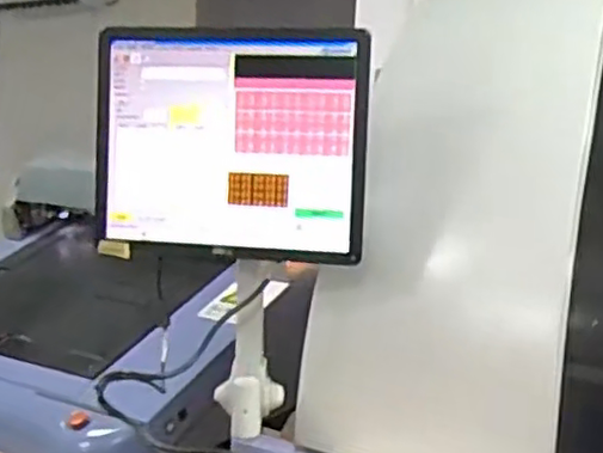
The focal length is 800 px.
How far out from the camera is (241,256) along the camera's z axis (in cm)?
110.8

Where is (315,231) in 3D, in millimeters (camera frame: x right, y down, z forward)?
(19, 6, 1050)

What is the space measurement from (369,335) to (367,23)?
1.169 meters

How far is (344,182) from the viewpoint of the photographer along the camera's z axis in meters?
1.031

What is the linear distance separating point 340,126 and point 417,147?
125mm

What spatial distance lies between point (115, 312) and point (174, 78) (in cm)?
98.2

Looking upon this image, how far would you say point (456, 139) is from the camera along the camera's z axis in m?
1.082

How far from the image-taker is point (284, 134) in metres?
1.055

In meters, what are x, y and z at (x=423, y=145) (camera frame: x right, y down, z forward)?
(0.167, -0.111, 1.087)

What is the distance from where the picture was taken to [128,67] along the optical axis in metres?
1.088

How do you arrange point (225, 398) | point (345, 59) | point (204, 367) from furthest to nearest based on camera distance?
point (204, 367) > point (225, 398) > point (345, 59)

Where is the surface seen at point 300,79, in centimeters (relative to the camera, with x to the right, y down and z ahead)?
(-0.1, -19.2, 104.1)

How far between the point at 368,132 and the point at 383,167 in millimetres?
54

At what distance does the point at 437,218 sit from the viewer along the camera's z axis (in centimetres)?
109.2

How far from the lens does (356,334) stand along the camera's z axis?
3.591 ft

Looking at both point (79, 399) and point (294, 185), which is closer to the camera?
point (294, 185)

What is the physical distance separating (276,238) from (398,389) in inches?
10.38

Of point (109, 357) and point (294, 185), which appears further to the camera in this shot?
point (109, 357)

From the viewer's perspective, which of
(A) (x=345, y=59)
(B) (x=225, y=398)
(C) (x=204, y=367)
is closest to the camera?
(A) (x=345, y=59)

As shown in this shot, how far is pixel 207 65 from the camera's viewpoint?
105.7 cm

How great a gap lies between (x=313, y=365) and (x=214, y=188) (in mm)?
289

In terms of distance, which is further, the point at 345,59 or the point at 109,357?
the point at 109,357

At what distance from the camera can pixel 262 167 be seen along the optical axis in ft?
3.503
